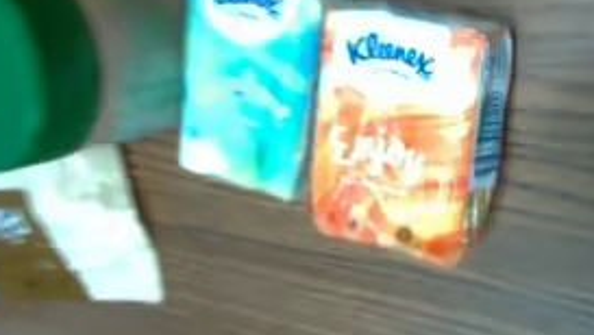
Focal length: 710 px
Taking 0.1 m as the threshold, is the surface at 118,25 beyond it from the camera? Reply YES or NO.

YES

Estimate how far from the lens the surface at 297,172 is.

~0.234 m

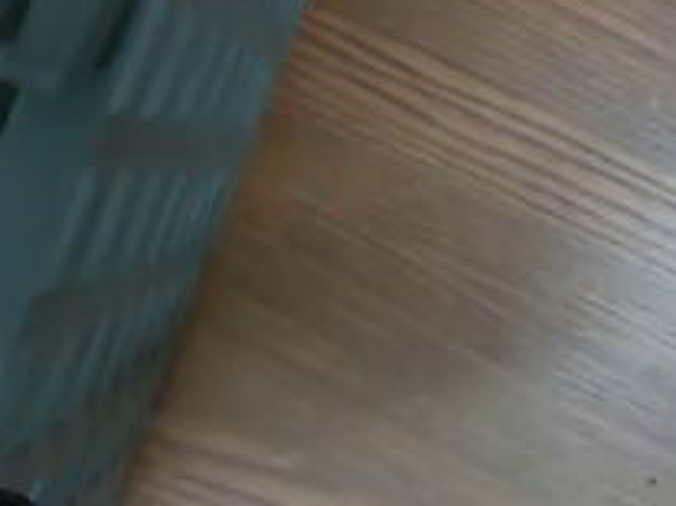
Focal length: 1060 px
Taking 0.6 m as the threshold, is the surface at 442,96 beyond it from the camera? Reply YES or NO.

NO

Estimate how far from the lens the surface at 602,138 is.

~0.396 m

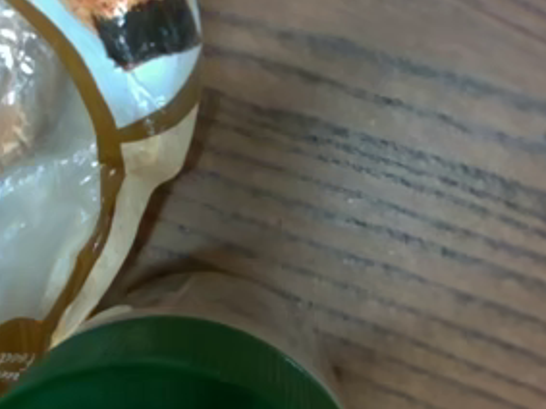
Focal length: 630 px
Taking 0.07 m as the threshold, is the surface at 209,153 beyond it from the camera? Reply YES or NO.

YES

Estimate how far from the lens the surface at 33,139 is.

~0.136 m

